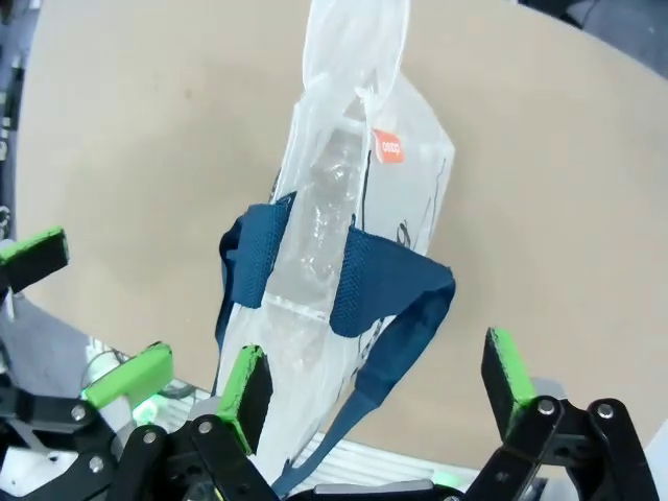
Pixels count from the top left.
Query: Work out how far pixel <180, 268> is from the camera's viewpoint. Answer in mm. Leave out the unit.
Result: 478
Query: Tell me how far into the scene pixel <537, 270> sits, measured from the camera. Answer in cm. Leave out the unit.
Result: 40.8
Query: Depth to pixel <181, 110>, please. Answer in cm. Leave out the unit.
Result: 41.8
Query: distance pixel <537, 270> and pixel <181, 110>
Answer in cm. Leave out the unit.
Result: 47.7
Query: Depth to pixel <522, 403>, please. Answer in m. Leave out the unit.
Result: 0.092
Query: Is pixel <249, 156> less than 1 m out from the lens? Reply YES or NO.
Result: YES
